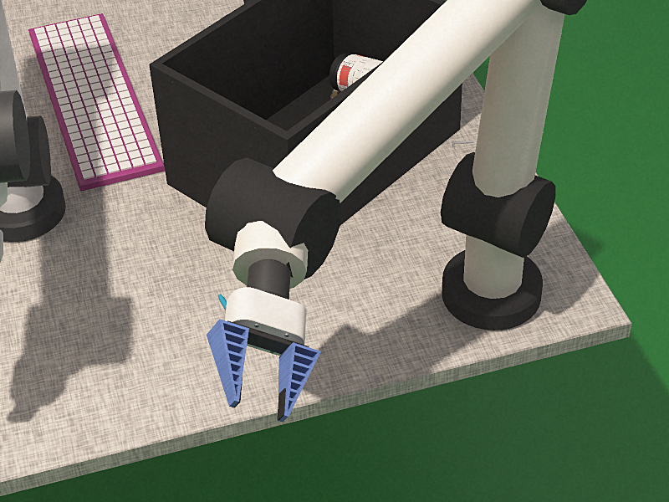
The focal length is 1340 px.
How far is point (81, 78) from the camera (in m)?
2.175
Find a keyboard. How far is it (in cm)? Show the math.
Location: (94, 103)
Edge pixels: (55, 113), (132, 88)
Size in the image = √((132 − 55)² + (113 − 88)²) = 81 px
Physical size ≈ 12.9 cm
Depth = focal length × physical size ÷ size in the image = 1340 × 12.9 ÷ 81 = 213.4 cm
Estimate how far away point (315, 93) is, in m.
2.152
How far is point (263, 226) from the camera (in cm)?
140.9
